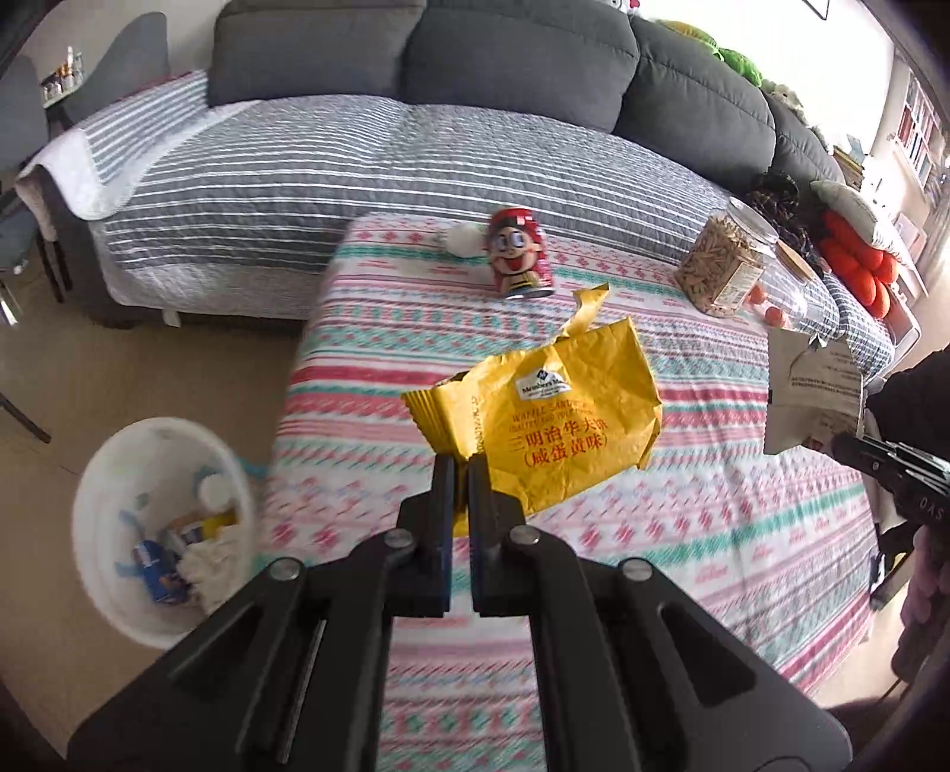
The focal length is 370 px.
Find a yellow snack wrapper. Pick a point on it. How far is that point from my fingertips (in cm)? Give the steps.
Where the fingertips would meet: at (459, 469), depth ≈ 13.1 cm
Yellow snack wrapper: at (559, 416), depth ≈ 13.8 cm
Forward = object depth - fingertip depth = 13.8 - 13.1 = 0.7 cm
Right of the fingertips ≈ 3.9 cm
Down from the fingertips ≈ -1.8 cm
Straight-line distance = √(forward² + right² + down²) = √(0.7² + 3.9² + (-1.8)²) = 4.4 cm
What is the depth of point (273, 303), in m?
0.544
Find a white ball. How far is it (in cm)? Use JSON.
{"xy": [466, 237], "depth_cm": 35.3}
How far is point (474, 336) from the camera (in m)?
0.314
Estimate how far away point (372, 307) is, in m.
0.317
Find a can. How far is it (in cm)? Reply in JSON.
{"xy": [516, 245], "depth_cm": 31.1}
